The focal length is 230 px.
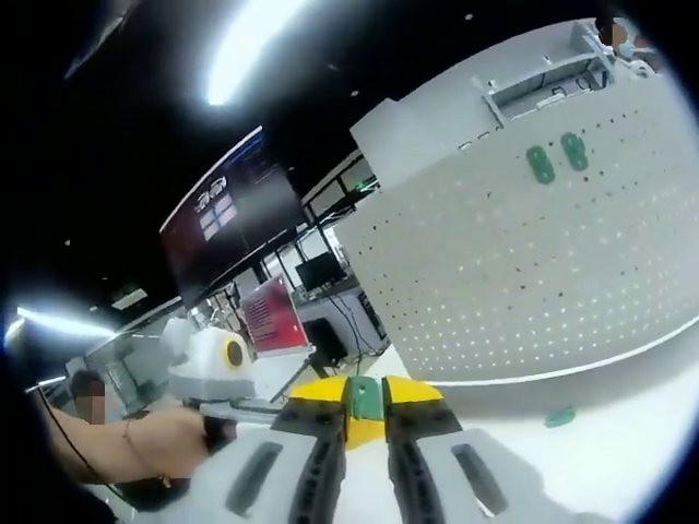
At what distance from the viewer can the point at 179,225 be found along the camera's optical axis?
0.627 meters

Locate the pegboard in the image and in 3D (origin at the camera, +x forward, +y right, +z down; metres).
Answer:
(524, 251), at (0.236, 0.201, -0.021)

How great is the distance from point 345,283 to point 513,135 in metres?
2.725

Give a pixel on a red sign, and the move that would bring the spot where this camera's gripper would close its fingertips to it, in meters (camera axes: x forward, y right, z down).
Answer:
(273, 311), offset (0.577, -0.302, 0.085)

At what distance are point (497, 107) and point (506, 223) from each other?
1998mm

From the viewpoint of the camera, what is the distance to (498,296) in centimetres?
27.9

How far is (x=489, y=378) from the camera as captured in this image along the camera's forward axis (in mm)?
333

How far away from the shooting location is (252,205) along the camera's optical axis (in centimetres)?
57.2

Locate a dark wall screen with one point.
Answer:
(229, 213)

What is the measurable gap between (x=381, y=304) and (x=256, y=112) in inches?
95.35

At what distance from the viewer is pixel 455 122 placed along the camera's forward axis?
2139 mm

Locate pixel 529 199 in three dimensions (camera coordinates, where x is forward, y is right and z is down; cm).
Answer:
(21.0, 19.3, -8.1)

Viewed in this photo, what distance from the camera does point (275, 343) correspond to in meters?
0.729

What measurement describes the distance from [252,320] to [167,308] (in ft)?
16.961

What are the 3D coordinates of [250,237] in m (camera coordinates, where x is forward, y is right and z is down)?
(0.588, -0.313, -0.087)

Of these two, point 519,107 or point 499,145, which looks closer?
point 499,145

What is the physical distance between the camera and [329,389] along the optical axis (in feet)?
0.282

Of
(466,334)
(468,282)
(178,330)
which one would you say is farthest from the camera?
(466,334)

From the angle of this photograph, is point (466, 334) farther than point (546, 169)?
Yes

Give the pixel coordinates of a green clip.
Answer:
(560, 416)

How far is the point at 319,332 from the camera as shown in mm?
2664
